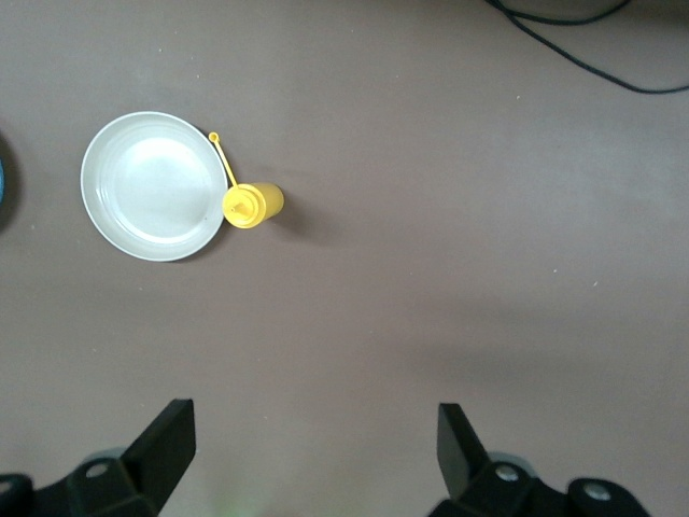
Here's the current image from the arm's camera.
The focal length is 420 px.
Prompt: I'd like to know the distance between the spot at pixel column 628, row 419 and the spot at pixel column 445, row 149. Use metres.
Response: Roughly 0.510m.

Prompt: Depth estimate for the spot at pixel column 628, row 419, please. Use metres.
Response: It's 0.646m away.

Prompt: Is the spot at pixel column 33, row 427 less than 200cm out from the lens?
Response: yes

